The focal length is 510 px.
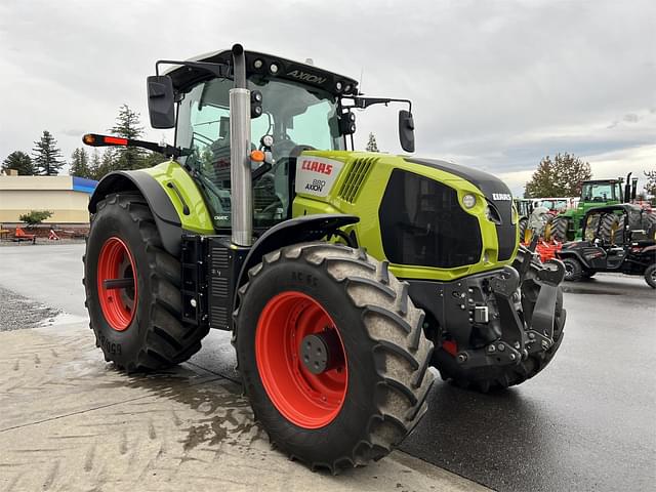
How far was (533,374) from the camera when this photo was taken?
394cm

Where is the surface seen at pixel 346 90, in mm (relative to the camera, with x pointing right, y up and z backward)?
(163, 1337, -4422)

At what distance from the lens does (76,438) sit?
320 centimetres

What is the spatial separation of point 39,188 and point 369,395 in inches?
1843

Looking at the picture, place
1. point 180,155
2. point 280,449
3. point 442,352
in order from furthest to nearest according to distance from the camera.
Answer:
point 180,155 > point 442,352 > point 280,449

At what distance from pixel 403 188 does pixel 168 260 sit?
6.67 feet

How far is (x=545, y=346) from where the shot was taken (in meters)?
3.15

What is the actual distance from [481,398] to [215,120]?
3.10 m

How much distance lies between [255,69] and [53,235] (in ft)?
108

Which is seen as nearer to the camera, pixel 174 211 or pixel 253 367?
pixel 253 367

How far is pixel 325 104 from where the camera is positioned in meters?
4.34

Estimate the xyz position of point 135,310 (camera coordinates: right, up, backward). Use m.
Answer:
(-1.60, -0.53, -4.28)

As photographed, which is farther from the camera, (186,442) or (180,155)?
(180,155)

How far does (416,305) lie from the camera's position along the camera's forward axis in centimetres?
322

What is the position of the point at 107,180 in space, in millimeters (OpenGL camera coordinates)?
(-2063, 608, -4797)

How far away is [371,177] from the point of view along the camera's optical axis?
3.42 meters

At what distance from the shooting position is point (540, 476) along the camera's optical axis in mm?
2859

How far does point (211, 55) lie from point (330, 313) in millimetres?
2275

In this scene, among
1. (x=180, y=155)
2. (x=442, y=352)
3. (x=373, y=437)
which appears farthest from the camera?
(x=180, y=155)

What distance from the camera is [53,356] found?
5164mm

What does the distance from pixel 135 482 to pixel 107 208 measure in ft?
8.71

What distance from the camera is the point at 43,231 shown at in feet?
115

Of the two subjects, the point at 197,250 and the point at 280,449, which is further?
the point at 197,250
